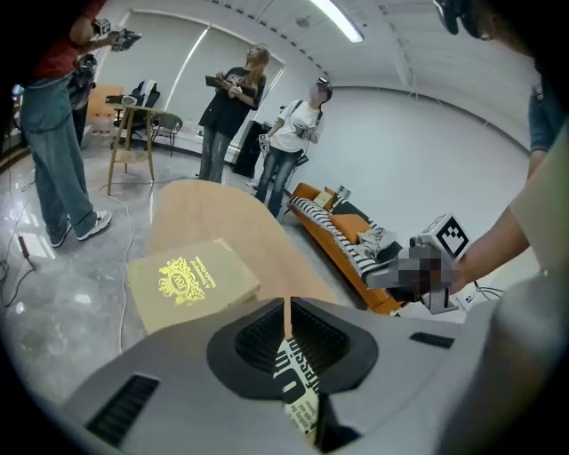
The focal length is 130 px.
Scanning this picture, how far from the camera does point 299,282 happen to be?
404 mm

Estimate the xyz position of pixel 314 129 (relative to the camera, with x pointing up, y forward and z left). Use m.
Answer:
(0.989, 1.110, -0.257)

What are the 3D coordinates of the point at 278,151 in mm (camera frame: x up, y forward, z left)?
(779, 1201, 89)

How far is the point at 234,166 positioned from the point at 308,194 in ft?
5.174

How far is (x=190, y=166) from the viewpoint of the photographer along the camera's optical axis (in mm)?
1713

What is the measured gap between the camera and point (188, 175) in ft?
4.826

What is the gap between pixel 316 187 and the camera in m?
2.328

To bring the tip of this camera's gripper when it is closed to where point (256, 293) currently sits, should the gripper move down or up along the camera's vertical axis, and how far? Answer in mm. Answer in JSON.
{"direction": "down", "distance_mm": 99}

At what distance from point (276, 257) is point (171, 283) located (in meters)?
0.312

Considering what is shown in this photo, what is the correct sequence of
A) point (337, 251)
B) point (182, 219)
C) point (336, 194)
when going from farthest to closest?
1. point (336, 194)
2. point (337, 251)
3. point (182, 219)

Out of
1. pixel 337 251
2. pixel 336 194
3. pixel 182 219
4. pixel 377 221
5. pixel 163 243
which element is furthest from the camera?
pixel 336 194

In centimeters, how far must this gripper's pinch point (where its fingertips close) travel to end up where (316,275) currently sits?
38.9

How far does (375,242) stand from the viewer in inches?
49.90

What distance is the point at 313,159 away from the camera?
2.417 metres

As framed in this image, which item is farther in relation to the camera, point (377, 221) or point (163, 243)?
point (377, 221)

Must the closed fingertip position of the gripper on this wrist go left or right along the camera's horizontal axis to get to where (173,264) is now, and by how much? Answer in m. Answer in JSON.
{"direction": "left", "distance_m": 0.217}

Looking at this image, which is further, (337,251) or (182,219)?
(337,251)

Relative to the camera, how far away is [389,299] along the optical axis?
0.873m

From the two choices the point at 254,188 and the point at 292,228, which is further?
the point at 254,188

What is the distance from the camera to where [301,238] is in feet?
5.535

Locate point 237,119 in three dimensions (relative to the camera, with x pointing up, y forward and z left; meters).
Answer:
(0.967, 0.926, 0.433)

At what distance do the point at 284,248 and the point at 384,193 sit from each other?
167.3 cm

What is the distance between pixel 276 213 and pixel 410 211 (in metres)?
1.590

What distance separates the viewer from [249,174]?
8.317 ft

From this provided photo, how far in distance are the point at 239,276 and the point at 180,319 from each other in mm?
137

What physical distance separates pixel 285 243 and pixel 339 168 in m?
1.990

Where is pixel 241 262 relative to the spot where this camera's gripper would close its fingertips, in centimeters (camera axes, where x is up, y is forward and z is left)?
(-2.0, 18.5, 11.5)
